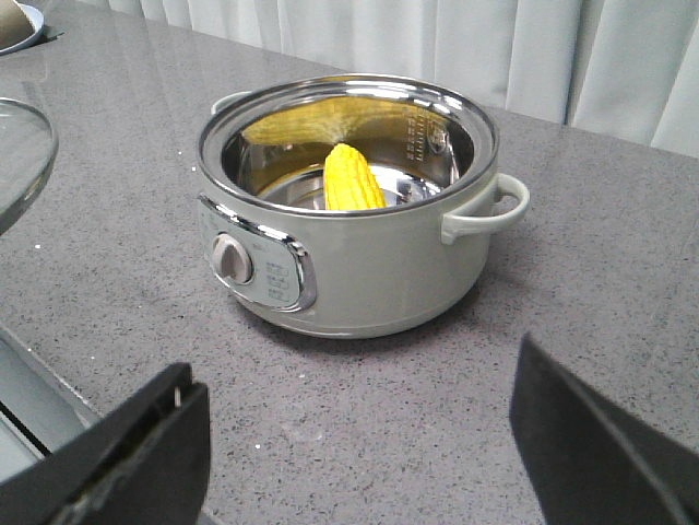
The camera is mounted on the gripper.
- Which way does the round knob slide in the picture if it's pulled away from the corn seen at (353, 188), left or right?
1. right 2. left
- 2. left
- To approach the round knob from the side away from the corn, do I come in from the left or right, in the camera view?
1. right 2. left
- 2. left
